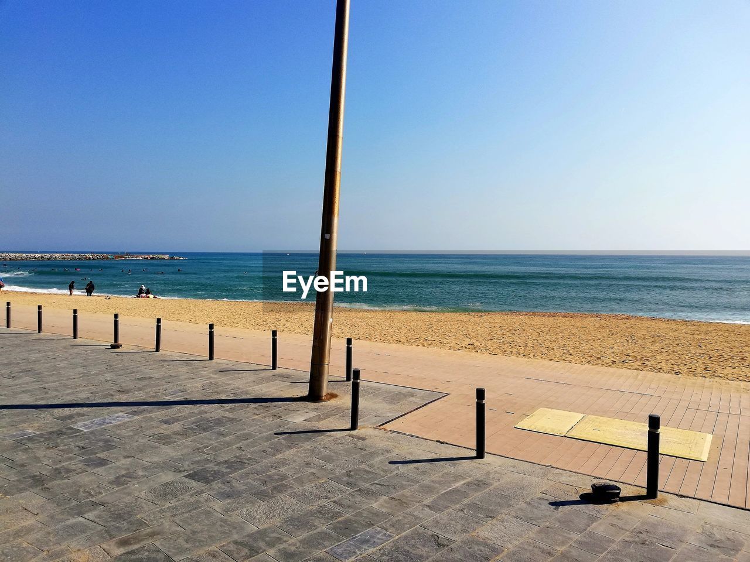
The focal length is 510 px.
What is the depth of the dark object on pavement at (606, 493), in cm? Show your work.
Endpoints: (591, 492), (621, 492)
Physical size ≈ 31.6 cm
Apparent size = 621 - 591 = 30 px
Depth = focal length × physical size / apparent size = 510 × 31.6 / 30 = 537.2 cm
